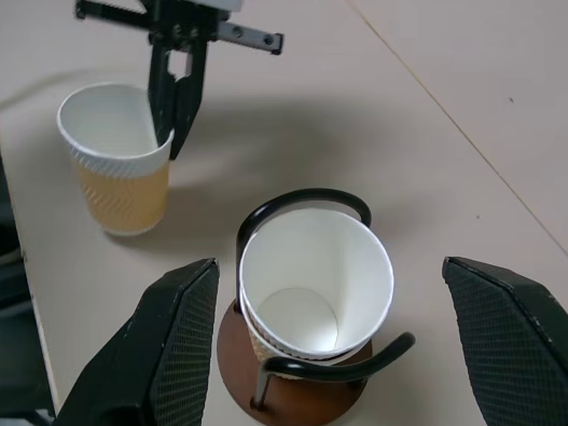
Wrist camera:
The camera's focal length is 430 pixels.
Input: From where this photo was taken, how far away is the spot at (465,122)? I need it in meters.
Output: 0.44 m
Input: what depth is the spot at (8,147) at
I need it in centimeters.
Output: 36 cm
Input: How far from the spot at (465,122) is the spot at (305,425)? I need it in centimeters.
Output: 33 cm
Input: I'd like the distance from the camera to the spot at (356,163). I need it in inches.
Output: 15 in
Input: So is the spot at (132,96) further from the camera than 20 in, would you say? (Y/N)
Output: N
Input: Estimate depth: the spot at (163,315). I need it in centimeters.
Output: 7 cm
